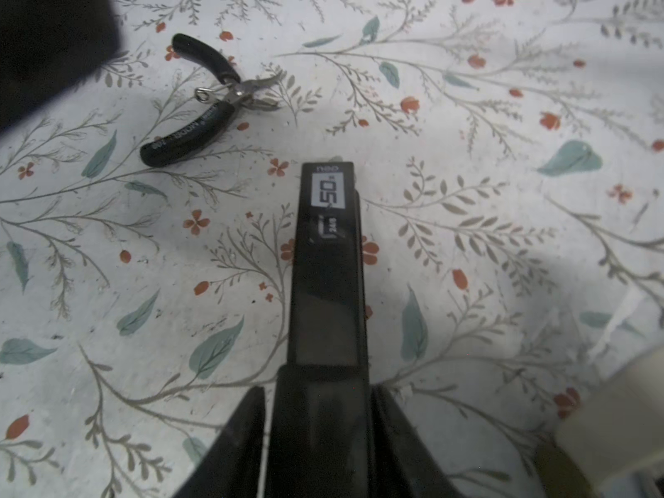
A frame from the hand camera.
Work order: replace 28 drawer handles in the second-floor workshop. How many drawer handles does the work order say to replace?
28 drawer handles
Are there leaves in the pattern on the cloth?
Yes, there are
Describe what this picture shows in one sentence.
A gripper is over a long black object, possibly a stapler, on a pale cloth patterned with leaves and red flowers, with a pair of small black-handled pliers nearby.
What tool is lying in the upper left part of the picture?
Pliers with black handles
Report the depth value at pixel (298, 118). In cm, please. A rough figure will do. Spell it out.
Seventeen centimetres
